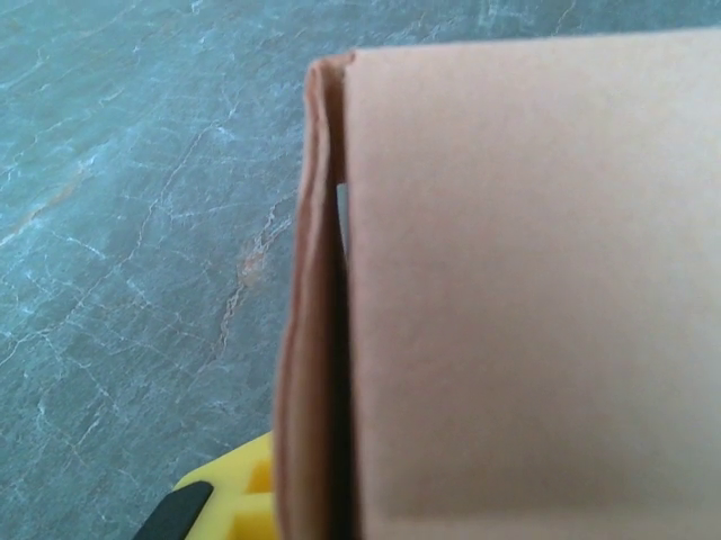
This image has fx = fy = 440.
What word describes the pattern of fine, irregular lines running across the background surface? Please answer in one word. Veined
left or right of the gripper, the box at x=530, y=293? right
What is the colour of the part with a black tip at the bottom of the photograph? Bright yellow
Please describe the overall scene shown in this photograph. A plain brown cardboard object, seen very close to the camera, fills much of the right side of the view, with a narrow gap beside its folded left edge. Behind it is a blue-green, stone-like surface crossed by pale, irregular lines. A yellow part with a black tip is partly visible at the bottom, to the left of the cardboard.
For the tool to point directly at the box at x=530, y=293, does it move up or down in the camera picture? up
